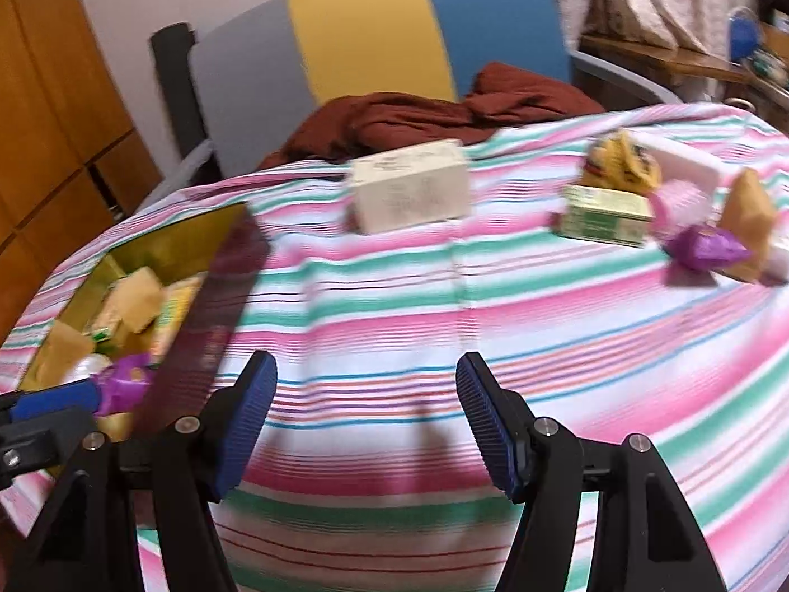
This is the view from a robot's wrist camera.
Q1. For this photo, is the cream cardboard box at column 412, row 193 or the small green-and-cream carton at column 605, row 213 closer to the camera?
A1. the small green-and-cream carton

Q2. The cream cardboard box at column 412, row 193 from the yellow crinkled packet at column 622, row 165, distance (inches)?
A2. around 7.0 inches

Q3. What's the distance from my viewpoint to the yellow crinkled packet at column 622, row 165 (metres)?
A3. around 0.206 metres

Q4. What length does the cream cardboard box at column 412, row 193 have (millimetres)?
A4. around 97 millimetres

